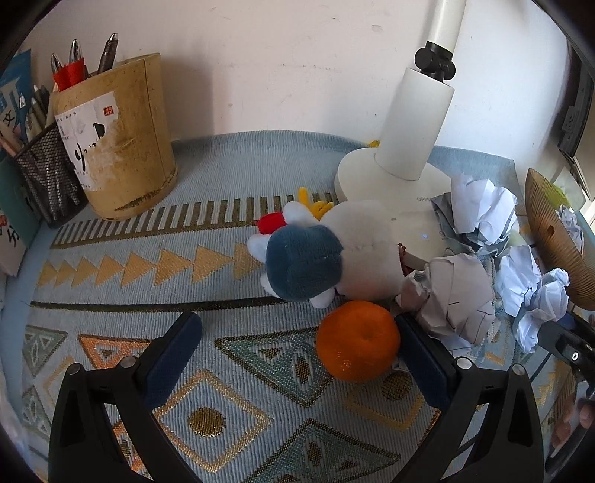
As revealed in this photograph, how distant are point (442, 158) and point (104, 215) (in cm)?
38.6

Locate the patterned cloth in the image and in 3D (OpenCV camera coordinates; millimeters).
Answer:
(231, 230), at (-43, -11, 151)

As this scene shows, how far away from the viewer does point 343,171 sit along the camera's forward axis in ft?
0.593

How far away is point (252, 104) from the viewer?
0.618ft

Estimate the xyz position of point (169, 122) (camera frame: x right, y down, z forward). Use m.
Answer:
(-0.126, -0.125, 0.181)

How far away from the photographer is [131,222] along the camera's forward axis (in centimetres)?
14.7

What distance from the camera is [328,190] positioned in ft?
0.611

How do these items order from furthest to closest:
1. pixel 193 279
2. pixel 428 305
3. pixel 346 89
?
pixel 346 89, pixel 193 279, pixel 428 305

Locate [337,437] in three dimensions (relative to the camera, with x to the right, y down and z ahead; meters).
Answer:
(0.020, 0.091, 0.080)

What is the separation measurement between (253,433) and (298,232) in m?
0.098

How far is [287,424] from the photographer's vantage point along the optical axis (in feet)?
0.273

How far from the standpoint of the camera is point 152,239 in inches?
5.50

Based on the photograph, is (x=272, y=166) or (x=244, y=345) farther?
(x=272, y=166)

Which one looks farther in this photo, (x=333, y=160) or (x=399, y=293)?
(x=333, y=160)

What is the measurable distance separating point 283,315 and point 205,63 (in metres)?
0.215

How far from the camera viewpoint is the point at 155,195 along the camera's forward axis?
15.6cm

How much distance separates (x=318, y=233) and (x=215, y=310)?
0.224 feet

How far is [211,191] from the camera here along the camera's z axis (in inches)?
6.85
